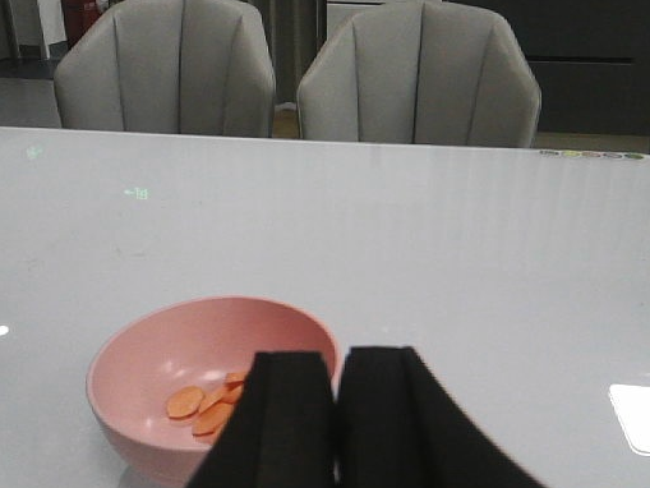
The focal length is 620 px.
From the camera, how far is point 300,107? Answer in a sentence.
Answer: The distance between the lens and point 300,107 is 117.1 cm.
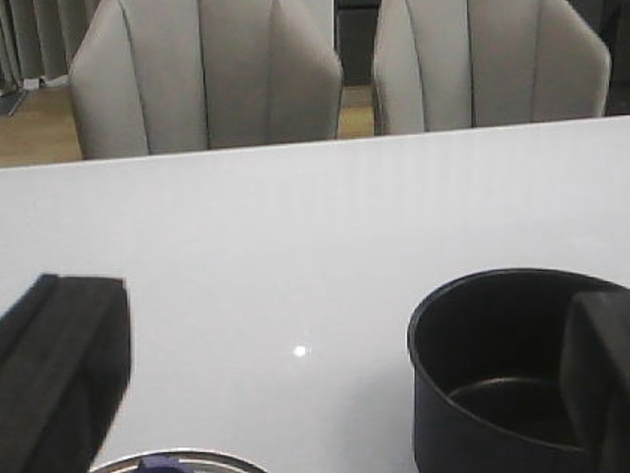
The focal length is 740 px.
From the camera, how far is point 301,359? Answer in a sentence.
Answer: The distance between the lens and point 301,359 is 55.6 cm.
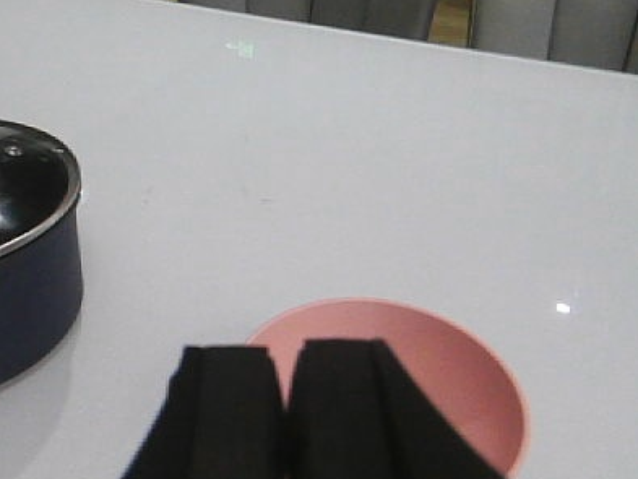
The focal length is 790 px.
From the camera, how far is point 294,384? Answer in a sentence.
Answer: The distance between the lens and point 294,384 is 11.3 cm.
